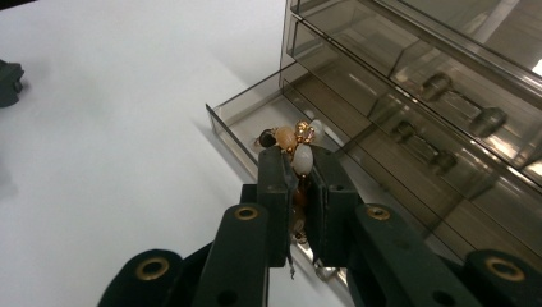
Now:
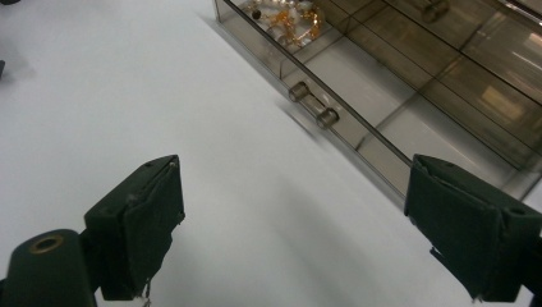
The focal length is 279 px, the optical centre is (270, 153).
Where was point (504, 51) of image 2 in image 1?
[518, 216]
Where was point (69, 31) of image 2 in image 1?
[60, 140]
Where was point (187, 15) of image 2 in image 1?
[183, 124]
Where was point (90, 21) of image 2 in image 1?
[82, 128]
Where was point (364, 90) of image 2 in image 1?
hidden
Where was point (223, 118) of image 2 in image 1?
hidden
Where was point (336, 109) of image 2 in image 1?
hidden
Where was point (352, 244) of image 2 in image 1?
out of view
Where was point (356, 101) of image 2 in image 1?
hidden
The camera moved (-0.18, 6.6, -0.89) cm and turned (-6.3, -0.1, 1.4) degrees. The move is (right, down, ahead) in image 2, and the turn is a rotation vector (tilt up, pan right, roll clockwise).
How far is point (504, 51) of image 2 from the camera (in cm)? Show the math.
Same point in image 1: (518, 216)
Lens distortion: small
Corrected for the turn = (518, 216) rotated by (6.3, 0.1, -1.4) degrees = (516, 179)
Shift in y = 179 − 51 = 128 px
Pixels from centre = 179 − 153 = 26 px
Depth = (focal length × move down − pixels from centre × move ahead) ÷ shift = (279 × 6.6 − 26 × (-0.89)) ÷ 128 = (1841.4 − (-23.14)) ÷ 128 = 1864.54 ÷ 128 = 14.6 cm
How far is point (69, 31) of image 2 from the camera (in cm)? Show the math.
Same point in image 1: (60, 140)
Lens distortion: small
Corrected for the turn = (60, 140) rotated by (6.3, 0.1, -1.4) degrees = (58, 114)
Shift in y = 114 − 31 = 83 px
Pixels from centre = 114 − 153 = -39 px
Depth = (focal length × move down − pixels from centre × move ahead) ÷ shift = (279 × 6.6 − (-39) × (-0.89)) ÷ 83 = (1841.4 − 34.71) ÷ 83 = 1806.69 ÷ 83 = 21.8 cm
